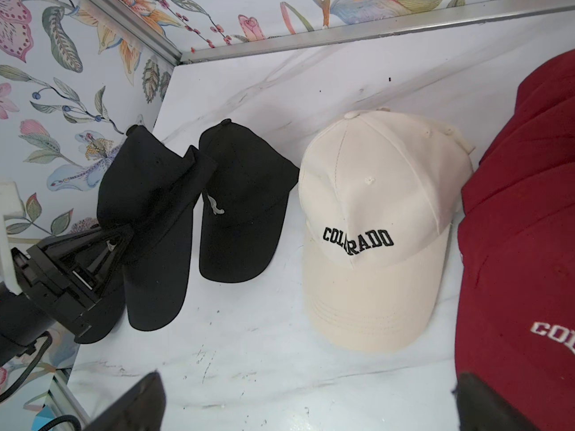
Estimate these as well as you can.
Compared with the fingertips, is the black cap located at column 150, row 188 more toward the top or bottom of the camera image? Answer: top
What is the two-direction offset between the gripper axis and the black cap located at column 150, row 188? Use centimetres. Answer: 17 left and 2 down
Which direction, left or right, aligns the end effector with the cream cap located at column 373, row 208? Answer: right
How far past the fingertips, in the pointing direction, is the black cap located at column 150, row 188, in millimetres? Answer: 227
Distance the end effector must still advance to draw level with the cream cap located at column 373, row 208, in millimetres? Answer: 189
